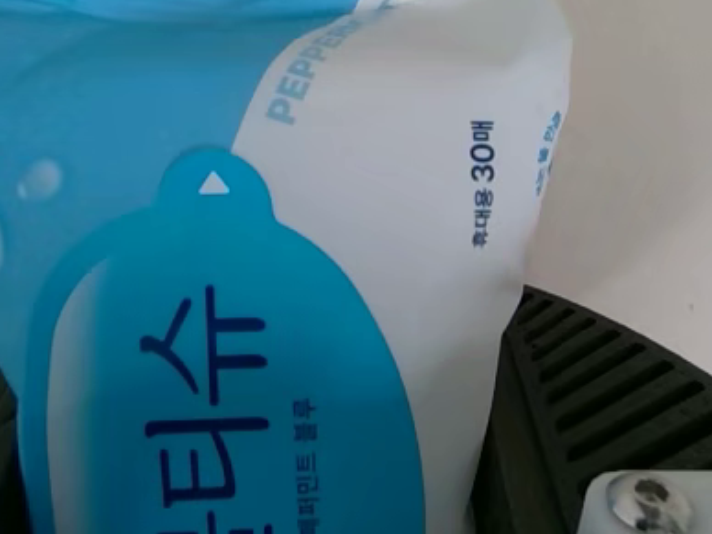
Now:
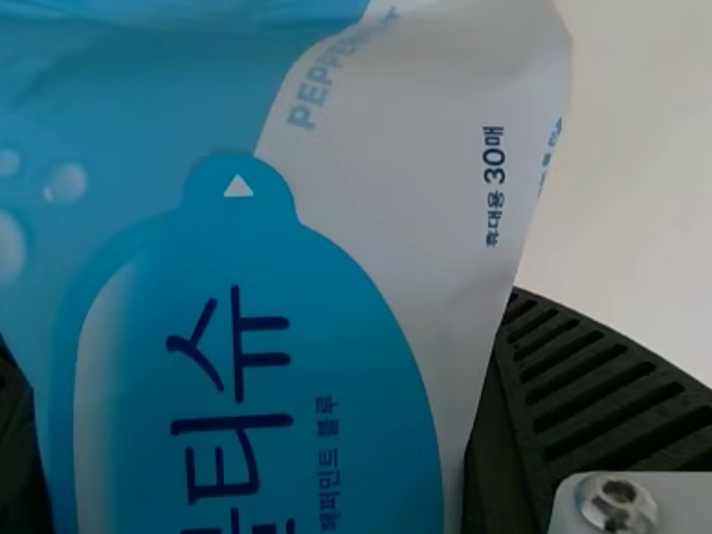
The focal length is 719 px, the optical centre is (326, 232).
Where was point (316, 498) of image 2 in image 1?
moved
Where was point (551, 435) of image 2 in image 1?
on the gripper
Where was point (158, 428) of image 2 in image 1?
moved
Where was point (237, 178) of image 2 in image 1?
moved
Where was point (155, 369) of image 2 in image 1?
moved
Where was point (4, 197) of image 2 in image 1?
moved
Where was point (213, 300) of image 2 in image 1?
moved
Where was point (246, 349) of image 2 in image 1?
moved
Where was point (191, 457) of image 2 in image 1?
moved
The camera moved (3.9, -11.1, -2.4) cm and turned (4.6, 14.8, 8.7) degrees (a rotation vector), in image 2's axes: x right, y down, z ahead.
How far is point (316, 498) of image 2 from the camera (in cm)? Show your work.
Match in image 1: it moved, so can't triangulate
Depth ≈ 8.7 cm
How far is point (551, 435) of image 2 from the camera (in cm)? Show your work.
Match in image 1: it moves with the camera, so can't triangulate
Depth ≈ 8.3 cm
